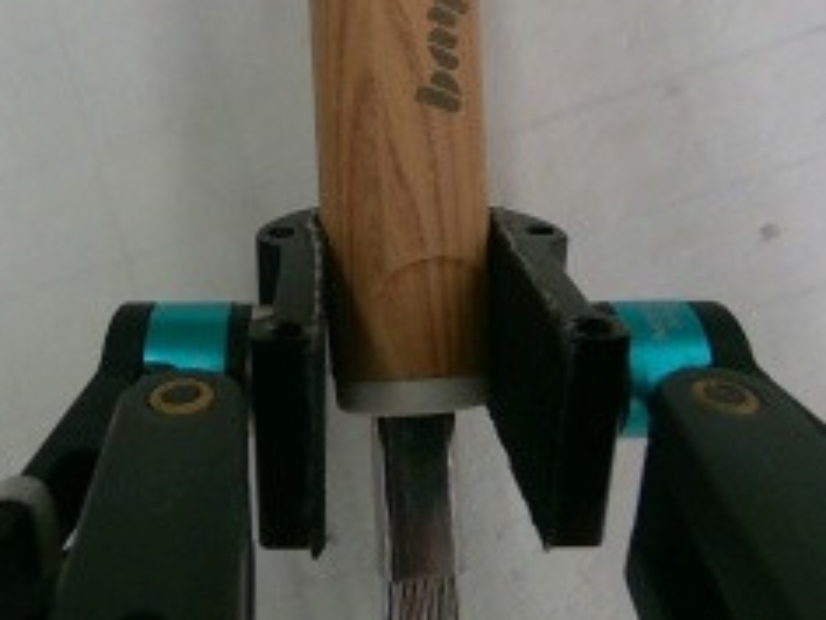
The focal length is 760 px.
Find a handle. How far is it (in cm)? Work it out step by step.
Position in the image: (400, 113)
Edges: (320, 122), (481, 114)
Size in the image = sqrt((481 - 320)^2 + (122 - 114)^2) = 161 px
Actual size: about 1.8 cm
Depth = focal length * actual size / size in the image = 760 * 1.8 / 161 = 8.5 cm
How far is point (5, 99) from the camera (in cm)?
12.8
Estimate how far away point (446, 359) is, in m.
0.079
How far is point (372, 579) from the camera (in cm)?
11.9
